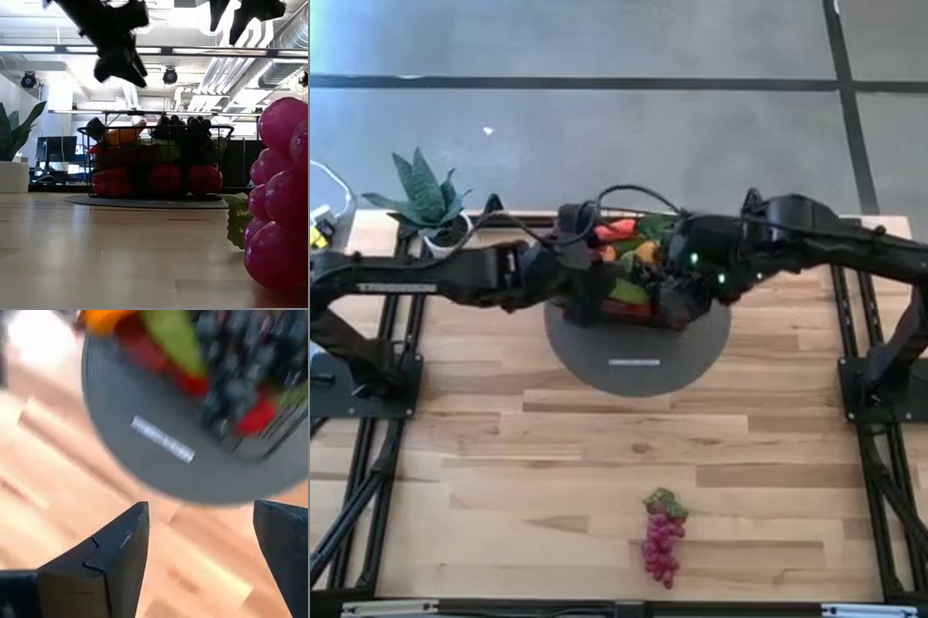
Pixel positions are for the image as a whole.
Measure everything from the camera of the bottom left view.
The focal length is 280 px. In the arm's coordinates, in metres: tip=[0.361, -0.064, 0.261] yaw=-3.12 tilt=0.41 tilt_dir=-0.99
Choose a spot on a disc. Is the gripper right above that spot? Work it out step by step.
Disc: at (215, 477)
Spot straight below the gripper: (231, 476)
Offset right in the picture ≈ -0.022 m
Offset up in the picture ≈ -0.002 m
Picture right, in the arm's axes = (cos(yaw), sin(yaw)) = (cos(-3.12), sin(-3.12)) = (-1.000, -0.022)
Picture up, in the arm's axes = (-sin(yaw), cos(yaw)) = (0.022, -1.000)
Move = offset right × picture right + offset up × picture up = -0.022 × (-1.000, -0.022) + (-0.002) × (0.022, -1.000) = (0.022, 0.002) m
Target = tip + move = (0.361, -0.064) + (0.022, 0.002) = (0.383, -0.062) m
Distance to move = √(0.022² + 0.002²) = 0.022 m
Lined up (within 0.02 m)? 0.022 ≥ 0.02, so no
